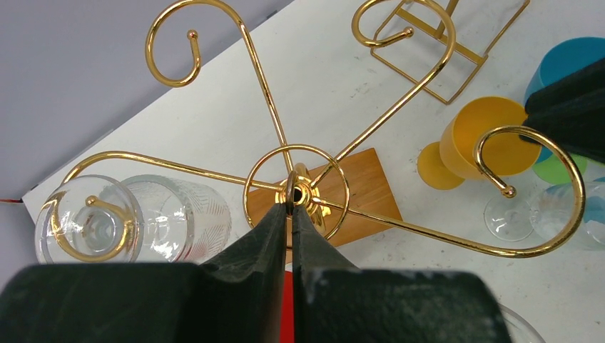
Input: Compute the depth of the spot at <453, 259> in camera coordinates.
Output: 44.6 centimeters
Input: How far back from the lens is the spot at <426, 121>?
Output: 48.0 centimeters
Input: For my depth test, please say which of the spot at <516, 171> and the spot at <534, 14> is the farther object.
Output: the spot at <534, 14>
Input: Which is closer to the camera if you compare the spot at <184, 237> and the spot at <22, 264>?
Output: the spot at <184, 237>
